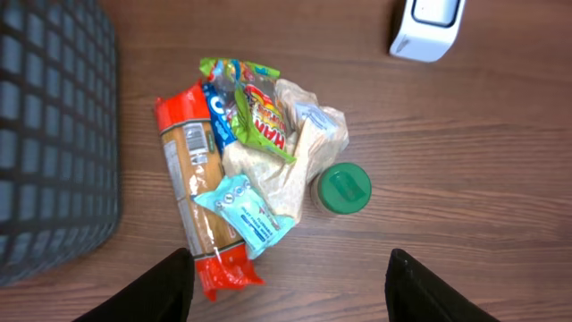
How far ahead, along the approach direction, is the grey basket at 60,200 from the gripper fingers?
Approximately 5.7 in.
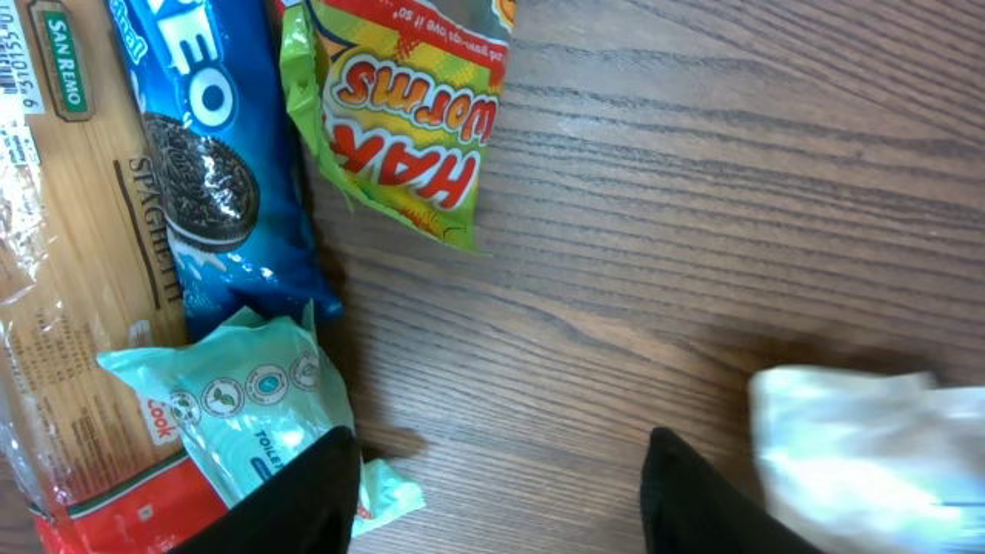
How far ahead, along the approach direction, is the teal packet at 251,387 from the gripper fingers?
Approximately 2.7 in.
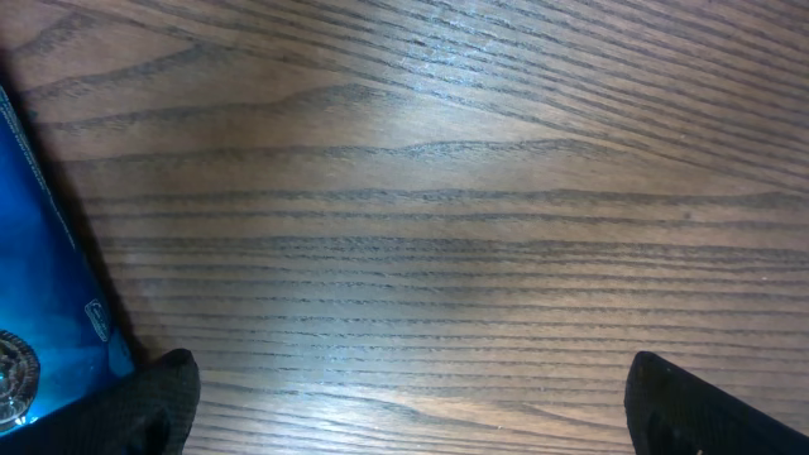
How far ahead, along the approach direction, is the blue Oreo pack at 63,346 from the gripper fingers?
Approximately 1.0 in.
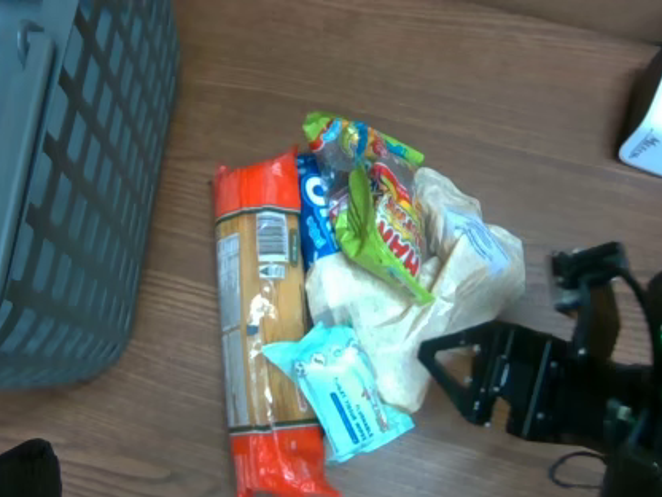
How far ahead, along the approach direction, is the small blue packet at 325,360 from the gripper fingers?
Approximately 10.1 in.
